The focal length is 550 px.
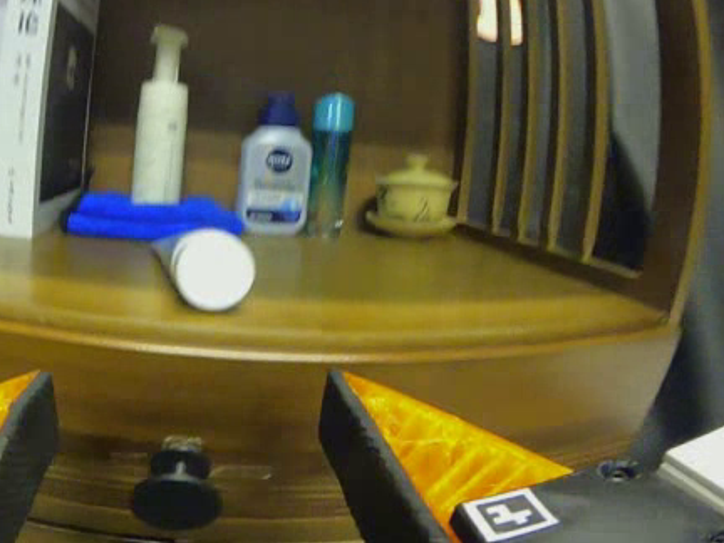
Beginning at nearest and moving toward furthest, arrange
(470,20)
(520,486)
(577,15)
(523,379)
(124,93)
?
(520,486) < (523,379) < (577,15) < (124,93) < (470,20)

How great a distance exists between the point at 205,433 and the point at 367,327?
0.09m

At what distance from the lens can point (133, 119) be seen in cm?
51.0

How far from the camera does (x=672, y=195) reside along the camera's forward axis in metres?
0.30

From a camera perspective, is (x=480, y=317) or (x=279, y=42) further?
(x=279, y=42)

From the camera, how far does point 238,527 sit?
0.24 metres

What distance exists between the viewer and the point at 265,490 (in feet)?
0.79

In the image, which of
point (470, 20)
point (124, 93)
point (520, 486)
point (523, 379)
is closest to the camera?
point (520, 486)

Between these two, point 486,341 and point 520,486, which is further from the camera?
point 486,341

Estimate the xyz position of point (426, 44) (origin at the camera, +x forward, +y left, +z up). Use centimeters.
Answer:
(57.6, -8.6, 28.7)

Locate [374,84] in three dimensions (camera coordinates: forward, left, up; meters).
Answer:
(0.572, -0.021, 0.230)

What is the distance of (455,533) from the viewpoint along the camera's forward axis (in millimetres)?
90

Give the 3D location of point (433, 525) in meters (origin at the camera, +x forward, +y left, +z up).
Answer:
(0.091, -0.017, -0.054)

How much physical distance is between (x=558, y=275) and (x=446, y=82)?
1.035 feet

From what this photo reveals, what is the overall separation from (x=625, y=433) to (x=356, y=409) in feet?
0.83

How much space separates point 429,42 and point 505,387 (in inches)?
18.64

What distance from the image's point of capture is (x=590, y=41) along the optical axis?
365 mm

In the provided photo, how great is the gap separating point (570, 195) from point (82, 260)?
36.7 centimetres

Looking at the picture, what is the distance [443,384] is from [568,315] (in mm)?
100

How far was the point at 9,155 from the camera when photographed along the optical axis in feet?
1.02

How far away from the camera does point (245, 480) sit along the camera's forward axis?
23.8 centimetres

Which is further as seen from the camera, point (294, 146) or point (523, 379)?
point (294, 146)

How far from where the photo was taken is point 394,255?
44.5cm
